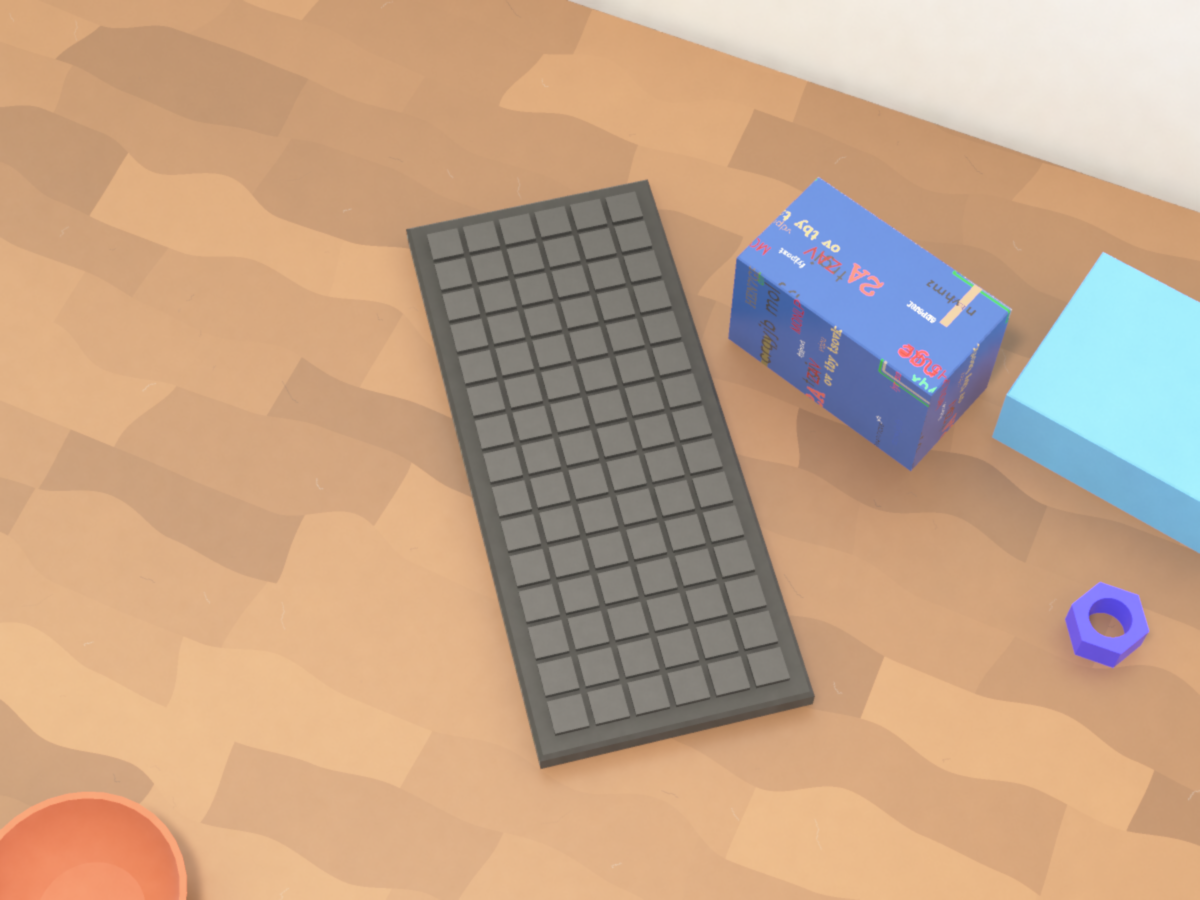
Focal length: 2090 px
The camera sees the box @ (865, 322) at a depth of 98.6 cm.
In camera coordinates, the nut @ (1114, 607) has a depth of 98.8 cm.
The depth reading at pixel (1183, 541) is 101.1 cm.
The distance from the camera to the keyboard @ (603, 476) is 101.2 cm.
